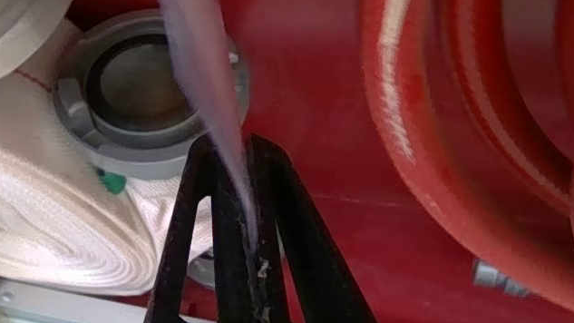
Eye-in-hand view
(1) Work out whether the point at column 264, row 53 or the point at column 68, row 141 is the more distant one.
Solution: The point at column 264, row 53.
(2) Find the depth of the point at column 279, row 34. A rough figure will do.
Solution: 0.36 m.
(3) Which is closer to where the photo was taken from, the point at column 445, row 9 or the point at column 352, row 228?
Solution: The point at column 445, row 9.
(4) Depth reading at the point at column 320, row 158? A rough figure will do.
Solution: 0.50 m.
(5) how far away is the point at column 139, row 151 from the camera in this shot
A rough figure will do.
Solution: 0.29 m.
